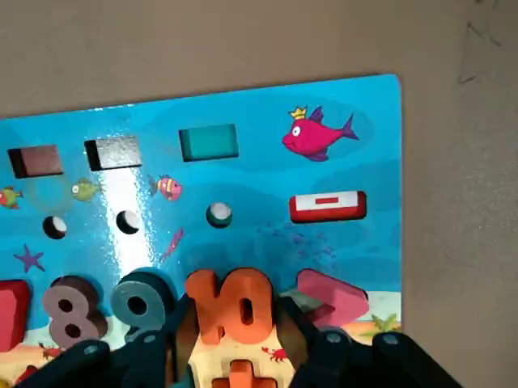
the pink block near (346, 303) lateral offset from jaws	4.9 centimeters right
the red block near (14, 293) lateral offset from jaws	11.9 centimeters left
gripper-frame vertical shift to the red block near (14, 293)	0.3 centimeters up
